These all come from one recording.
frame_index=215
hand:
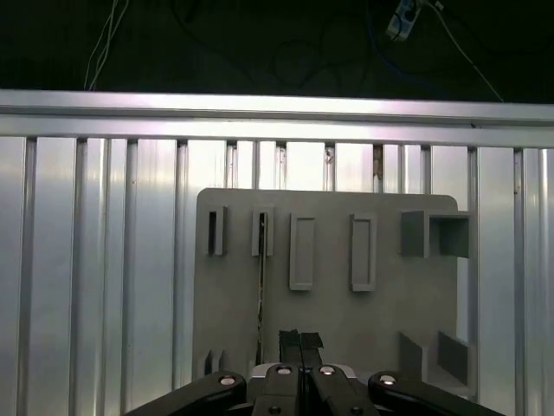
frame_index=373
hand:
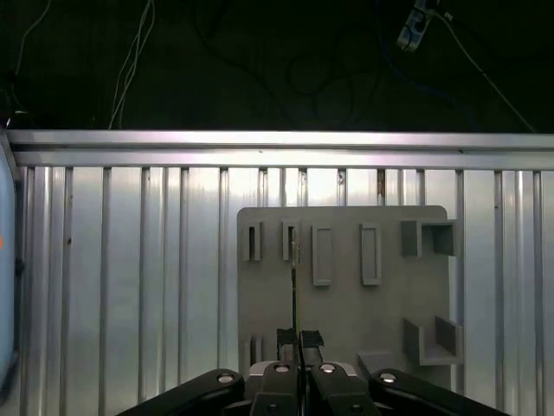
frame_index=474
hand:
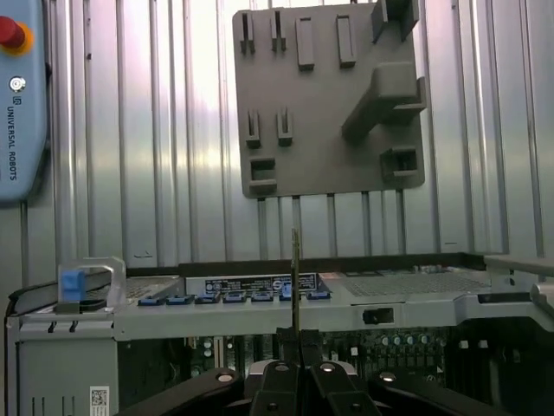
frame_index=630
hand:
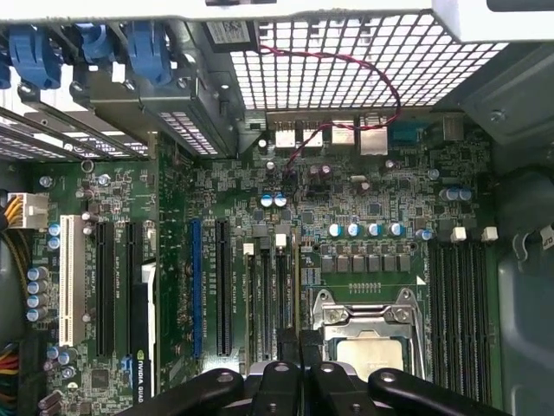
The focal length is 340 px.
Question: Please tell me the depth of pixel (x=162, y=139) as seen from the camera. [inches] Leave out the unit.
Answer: 6.8

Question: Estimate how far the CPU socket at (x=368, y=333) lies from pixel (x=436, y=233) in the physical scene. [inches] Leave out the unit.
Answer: 3.2

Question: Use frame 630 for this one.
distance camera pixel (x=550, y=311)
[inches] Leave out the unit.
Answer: 7.6

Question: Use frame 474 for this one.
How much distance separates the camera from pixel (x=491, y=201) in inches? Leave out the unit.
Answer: 15.4

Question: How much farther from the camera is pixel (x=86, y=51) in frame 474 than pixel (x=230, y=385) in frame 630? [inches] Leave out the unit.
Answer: 12.0

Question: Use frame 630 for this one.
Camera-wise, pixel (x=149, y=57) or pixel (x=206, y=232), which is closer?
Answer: pixel (x=149, y=57)

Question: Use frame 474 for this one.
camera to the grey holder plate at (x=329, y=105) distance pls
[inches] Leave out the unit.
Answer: 15.4

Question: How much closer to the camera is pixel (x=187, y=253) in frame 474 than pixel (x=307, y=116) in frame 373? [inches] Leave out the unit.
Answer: 31.3

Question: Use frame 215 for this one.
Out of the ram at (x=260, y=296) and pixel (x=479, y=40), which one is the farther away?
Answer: pixel (x=479, y=40)

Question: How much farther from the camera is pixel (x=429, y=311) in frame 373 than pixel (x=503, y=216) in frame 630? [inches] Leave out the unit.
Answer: 4.2

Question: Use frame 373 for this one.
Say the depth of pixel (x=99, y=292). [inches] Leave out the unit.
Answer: 13.6

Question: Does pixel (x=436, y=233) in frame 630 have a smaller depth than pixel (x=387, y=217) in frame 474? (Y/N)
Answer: Y

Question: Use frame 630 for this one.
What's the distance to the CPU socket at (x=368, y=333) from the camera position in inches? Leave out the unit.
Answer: 8.9

